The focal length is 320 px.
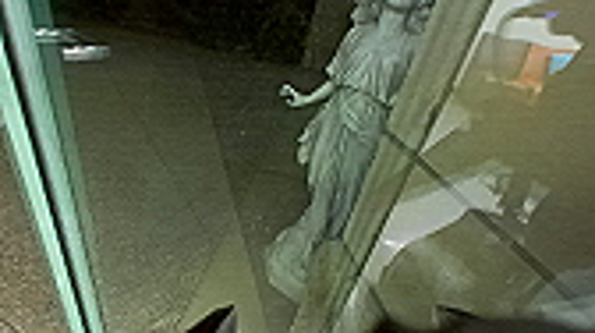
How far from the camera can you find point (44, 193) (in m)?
0.740

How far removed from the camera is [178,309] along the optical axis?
1.168 meters

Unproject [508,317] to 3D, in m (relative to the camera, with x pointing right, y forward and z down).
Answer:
(0.169, 0.253, 0.120)

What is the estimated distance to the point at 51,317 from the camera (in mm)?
1373

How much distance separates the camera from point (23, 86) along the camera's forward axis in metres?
0.560

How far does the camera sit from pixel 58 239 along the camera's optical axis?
0.870 meters

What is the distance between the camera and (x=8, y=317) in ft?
4.154

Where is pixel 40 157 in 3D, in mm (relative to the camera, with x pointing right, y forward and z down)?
(-539, 671, -19)

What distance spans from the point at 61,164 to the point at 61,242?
0.296 meters

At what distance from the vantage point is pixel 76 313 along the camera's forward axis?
111.7cm

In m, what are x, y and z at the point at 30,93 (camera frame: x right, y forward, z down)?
(-0.481, 0.575, -0.132)

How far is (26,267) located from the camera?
149.8 cm

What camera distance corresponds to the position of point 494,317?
0.265 meters
